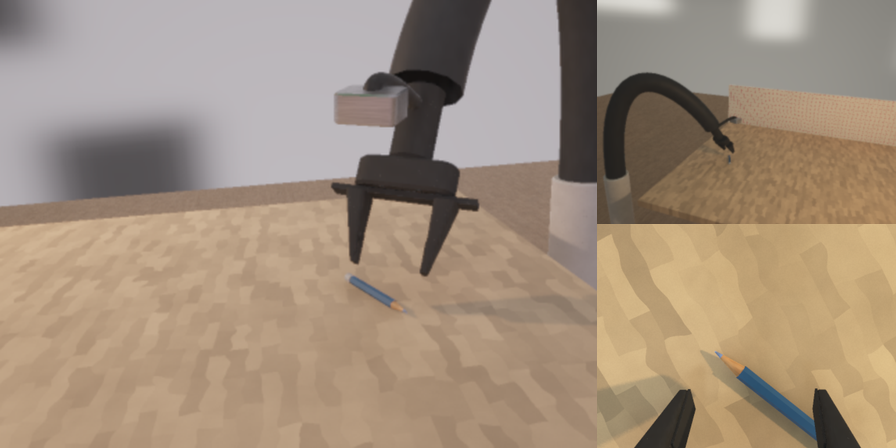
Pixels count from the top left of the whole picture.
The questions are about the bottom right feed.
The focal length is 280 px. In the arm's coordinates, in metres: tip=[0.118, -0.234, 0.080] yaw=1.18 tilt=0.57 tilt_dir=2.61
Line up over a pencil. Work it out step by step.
Pencil: at (770, 395)
Going straight down, the gripper lands at: (752, 384)
Gap right in the picture: about 0.012 m
Gap up in the picture: about -0.007 m
Picture right, in the arm's axes = (cos(yaw), sin(yaw)) = (cos(1.18), sin(1.18)) = (0.381, 0.925)
Picture up, in the arm's axes = (-sin(yaw), cos(yaw)) = (-0.925, 0.381)
Move = gap right * picture right + gap up * picture up = 0.012 * (0.381, 0.925) + (-0.007) * (-0.925, 0.381) = (0.011, 0.008) m
Goal = tip + move = (0.118, -0.234) + (0.011, 0.008) = (0.129, -0.226) m
Length of the move = sqrt(0.011^2 + 0.008^2) = 0.014 m
Lined up before the move (within 0.02 m)? 0.014 < 0.02, so yes
